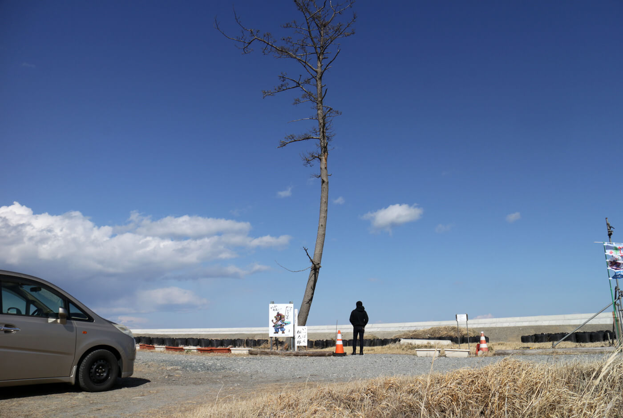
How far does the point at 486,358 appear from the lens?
1196 cm

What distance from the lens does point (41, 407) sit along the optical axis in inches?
262

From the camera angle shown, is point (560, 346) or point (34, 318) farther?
point (560, 346)

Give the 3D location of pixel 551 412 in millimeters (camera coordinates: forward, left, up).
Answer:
(5895, -2968, -2517)

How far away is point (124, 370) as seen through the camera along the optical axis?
27.7 ft

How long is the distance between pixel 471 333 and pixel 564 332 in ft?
17.1

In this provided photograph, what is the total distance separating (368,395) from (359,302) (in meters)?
10.3

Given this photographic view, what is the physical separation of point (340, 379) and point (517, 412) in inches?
151

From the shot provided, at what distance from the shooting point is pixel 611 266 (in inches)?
582

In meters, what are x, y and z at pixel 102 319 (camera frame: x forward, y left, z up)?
(8.55, 3.75, -1.99)

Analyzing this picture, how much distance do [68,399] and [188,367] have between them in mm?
4600

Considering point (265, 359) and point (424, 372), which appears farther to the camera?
point (265, 359)

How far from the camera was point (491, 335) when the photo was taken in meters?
26.9

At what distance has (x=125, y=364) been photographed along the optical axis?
845 centimetres

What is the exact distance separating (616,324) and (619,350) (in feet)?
29.0

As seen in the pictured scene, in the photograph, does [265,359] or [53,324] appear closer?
[53,324]

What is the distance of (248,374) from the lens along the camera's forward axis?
10.6 meters

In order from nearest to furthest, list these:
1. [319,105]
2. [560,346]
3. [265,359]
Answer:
[265,359]
[560,346]
[319,105]

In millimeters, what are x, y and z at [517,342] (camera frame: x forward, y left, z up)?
(21875, -9443, -6135)

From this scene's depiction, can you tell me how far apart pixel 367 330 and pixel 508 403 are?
2750 cm

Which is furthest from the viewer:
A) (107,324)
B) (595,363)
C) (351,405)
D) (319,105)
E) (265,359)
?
(319,105)

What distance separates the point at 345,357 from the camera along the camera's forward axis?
45.9 feet

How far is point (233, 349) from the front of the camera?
1625cm
